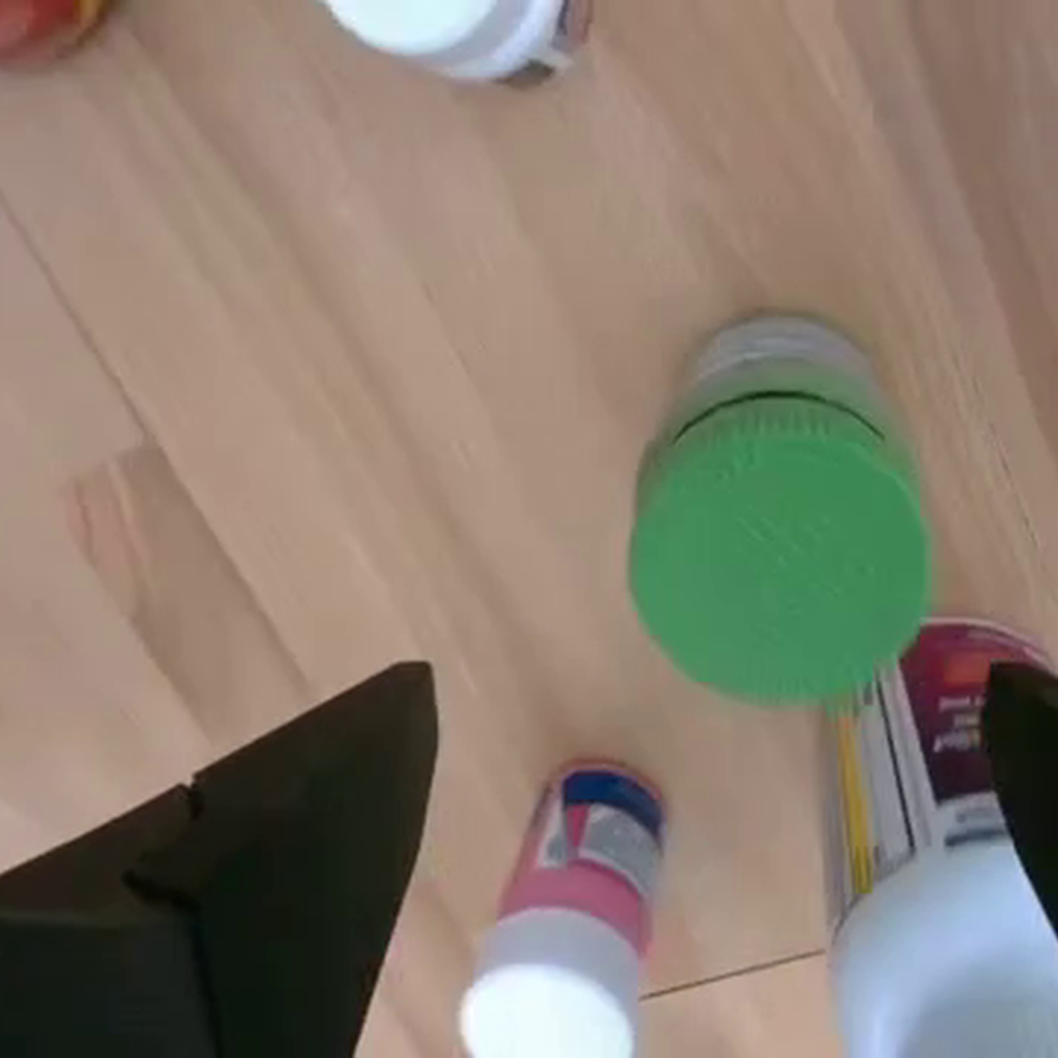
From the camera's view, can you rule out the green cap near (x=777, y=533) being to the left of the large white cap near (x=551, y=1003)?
yes
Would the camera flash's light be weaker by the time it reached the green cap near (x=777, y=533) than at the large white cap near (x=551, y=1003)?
no
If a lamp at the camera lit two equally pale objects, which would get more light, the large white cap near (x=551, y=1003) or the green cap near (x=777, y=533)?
the green cap
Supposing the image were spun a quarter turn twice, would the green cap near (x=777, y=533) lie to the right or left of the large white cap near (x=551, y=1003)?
left
